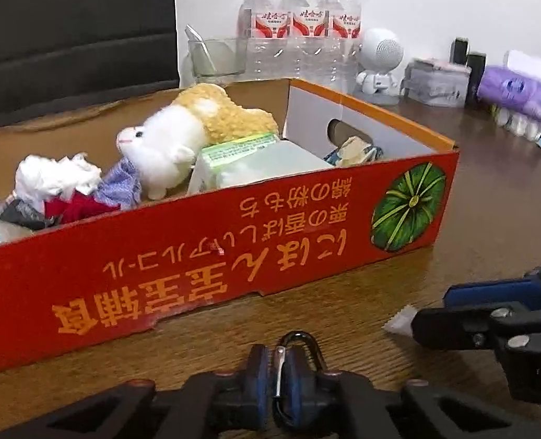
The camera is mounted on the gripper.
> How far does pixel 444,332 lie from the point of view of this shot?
Around 151 millimeters
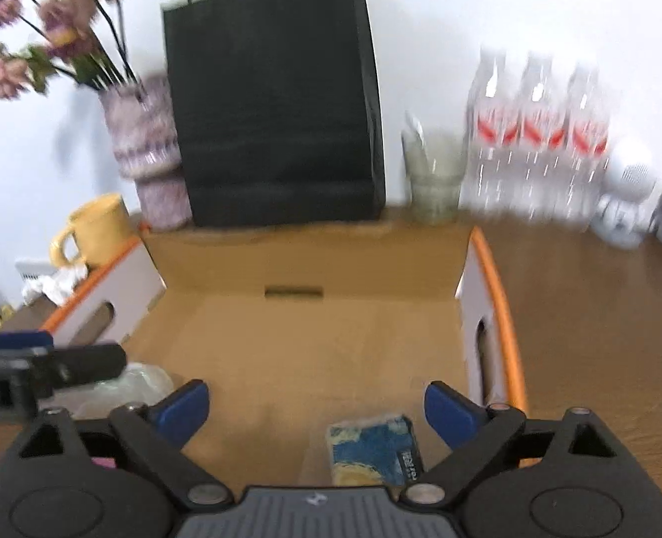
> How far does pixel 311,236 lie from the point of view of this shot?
Around 323 millimeters
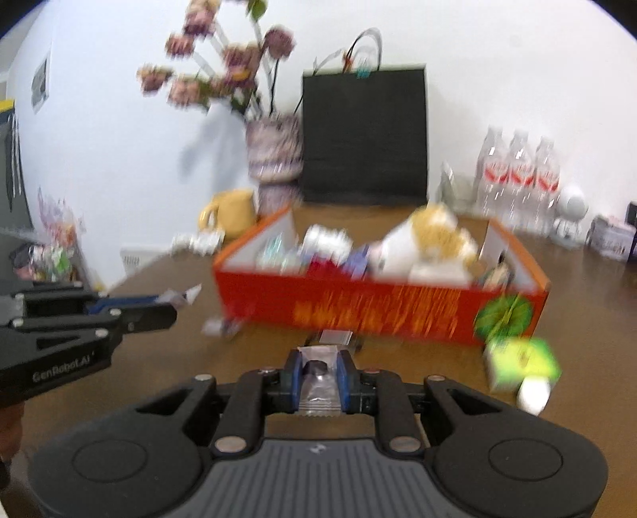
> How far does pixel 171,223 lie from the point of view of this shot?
Around 948 millimeters
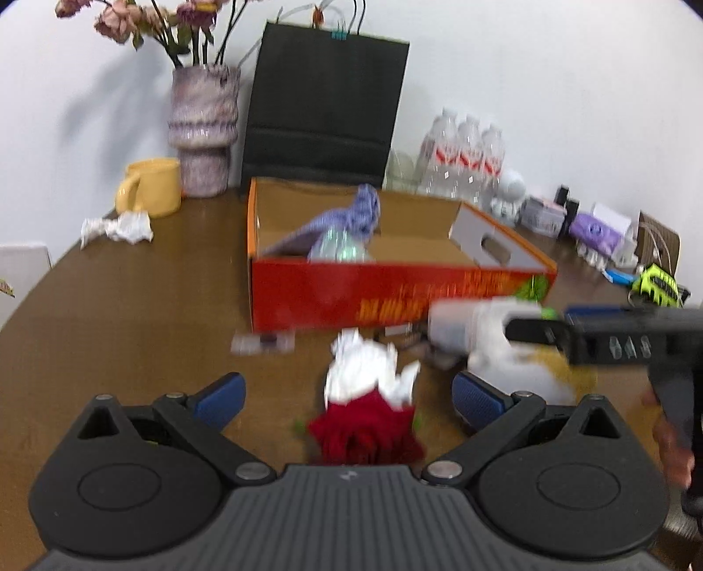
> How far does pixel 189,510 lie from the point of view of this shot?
Around 43 millimeters
